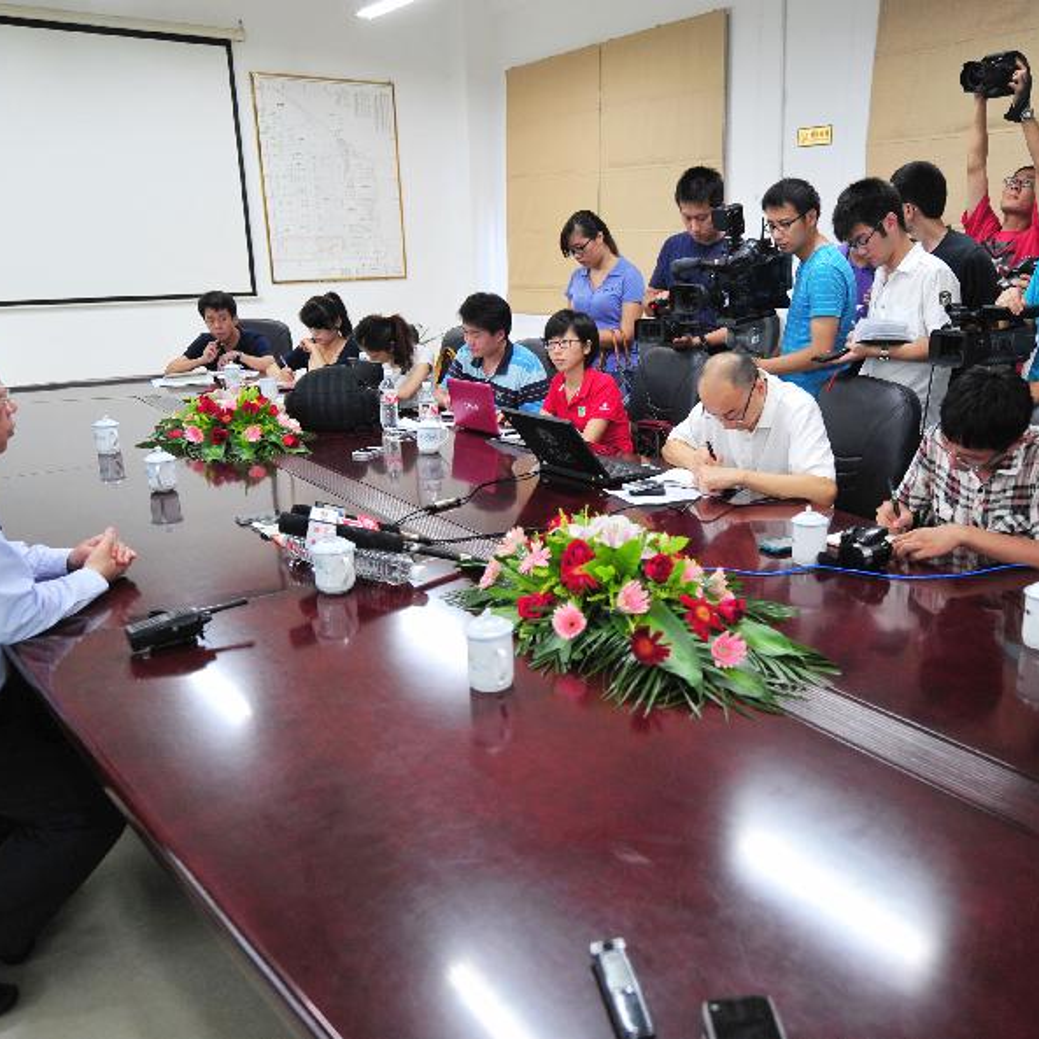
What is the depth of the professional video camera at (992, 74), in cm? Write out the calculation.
Edges: (960, 74), (1024, 61)
True size ≈ 24.6 cm
Size in the image = √((1024 − 960)² + (74 − 61)²) = 65 px
Focal length ≈ 980 px
Depth = focal length × true size / size in the image = 980 × 24.6 / 65 = 370.9 cm
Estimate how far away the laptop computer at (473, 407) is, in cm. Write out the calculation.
Edges: (474, 381), (474, 433)
True size ≈ 18.1 cm
Size in the image = 433 − 381 = 52 px
Depth = focal length × true size / size in the image = 980 × 18.1 / 52 = 341.1 cm
